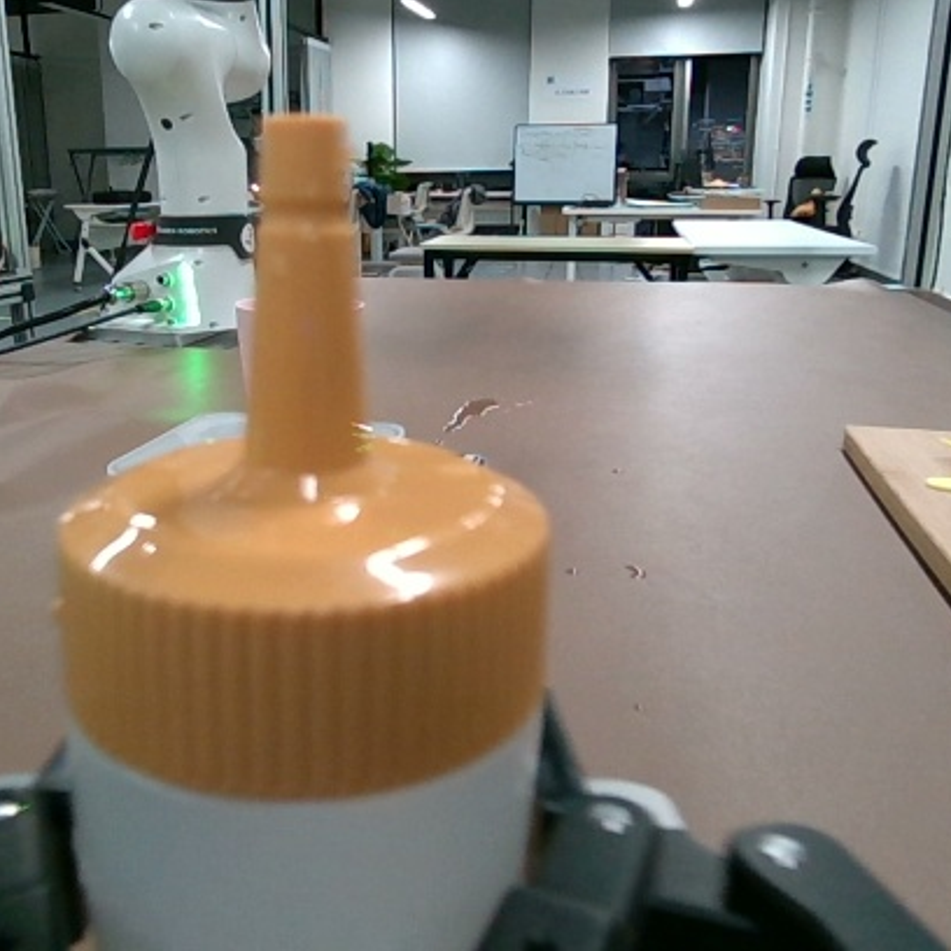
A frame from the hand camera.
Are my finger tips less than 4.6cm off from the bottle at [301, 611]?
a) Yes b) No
b
